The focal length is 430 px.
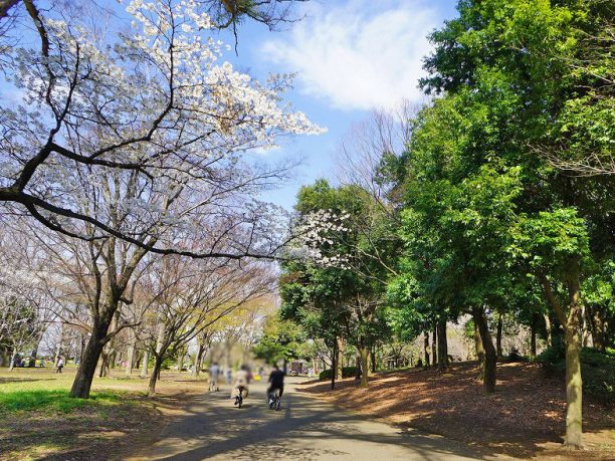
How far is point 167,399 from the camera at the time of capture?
1744 cm

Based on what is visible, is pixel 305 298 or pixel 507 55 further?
pixel 305 298

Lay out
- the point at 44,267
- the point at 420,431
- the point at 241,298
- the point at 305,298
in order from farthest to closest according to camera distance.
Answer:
1. the point at 305,298
2. the point at 241,298
3. the point at 44,267
4. the point at 420,431

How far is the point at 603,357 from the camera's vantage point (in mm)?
13348

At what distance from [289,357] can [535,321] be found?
22.3 m

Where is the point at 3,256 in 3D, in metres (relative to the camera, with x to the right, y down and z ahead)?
(-13.14, 1.13, 18.16)

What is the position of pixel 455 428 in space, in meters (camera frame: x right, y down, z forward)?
(3.80, 5.08, 11.04)

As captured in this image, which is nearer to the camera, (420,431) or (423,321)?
(420,431)

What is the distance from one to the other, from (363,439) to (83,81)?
8.83 meters

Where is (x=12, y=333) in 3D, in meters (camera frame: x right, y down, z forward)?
(-19.59, 6.87, 27.91)

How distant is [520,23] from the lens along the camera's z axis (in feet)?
26.1

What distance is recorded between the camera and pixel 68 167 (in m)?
7.89

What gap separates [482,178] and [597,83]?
9.55 feet

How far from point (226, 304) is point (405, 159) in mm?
10536

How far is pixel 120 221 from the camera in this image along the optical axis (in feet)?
25.4

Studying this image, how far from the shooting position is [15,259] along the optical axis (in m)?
15.6

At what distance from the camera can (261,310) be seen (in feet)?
85.8

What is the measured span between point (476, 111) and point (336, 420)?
947 cm

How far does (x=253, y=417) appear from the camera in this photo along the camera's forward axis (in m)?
11.8

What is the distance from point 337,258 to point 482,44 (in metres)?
6.97

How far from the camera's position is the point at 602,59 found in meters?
7.83

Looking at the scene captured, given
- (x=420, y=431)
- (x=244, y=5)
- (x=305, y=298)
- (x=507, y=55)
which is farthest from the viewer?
(x=305, y=298)

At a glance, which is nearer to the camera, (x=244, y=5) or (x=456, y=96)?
(x=244, y=5)
